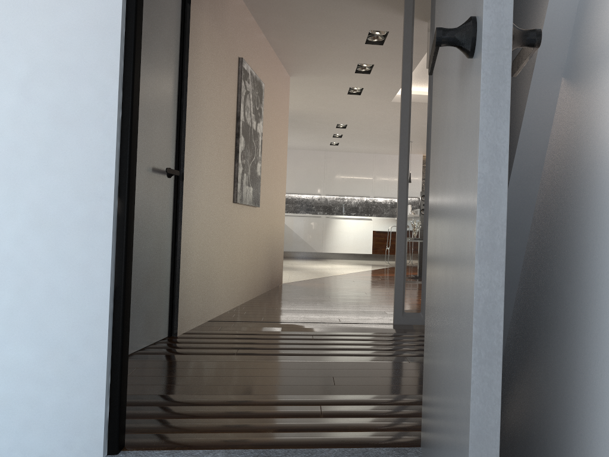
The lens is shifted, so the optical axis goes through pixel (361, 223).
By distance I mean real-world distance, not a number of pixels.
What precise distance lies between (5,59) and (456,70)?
49.7 inches

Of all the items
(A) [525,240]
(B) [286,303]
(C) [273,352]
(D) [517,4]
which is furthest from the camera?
(B) [286,303]

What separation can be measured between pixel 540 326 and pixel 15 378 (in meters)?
1.39

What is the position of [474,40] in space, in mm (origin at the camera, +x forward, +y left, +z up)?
(758, -164, 265)

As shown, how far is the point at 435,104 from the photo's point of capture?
1525 millimetres

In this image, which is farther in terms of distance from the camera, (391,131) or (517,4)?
(391,131)

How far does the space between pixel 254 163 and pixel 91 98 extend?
3.21 metres

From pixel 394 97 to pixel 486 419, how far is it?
22.9 ft

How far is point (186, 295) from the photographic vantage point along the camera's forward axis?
3.24 metres

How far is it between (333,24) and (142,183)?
2.66 metres

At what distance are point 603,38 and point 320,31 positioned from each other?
443 cm

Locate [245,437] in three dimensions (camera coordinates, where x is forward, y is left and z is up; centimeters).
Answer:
(166, 37, -68)

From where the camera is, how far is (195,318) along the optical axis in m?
3.42

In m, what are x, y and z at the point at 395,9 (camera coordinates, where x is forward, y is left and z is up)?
(4.31, -0.28, 1.76)

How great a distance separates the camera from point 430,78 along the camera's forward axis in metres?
3.86

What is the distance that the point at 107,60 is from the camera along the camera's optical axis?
4.87 ft

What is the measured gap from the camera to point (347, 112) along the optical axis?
815 cm

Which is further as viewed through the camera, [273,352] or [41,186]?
[273,352]

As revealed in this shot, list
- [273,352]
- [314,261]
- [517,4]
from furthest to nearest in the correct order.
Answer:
[314,261]
[273,352]
[517,4]

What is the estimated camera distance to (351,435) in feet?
5.60

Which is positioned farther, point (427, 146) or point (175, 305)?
point (427, 146)

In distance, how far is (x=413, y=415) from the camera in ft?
6.30

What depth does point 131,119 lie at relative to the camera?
4.99 ft
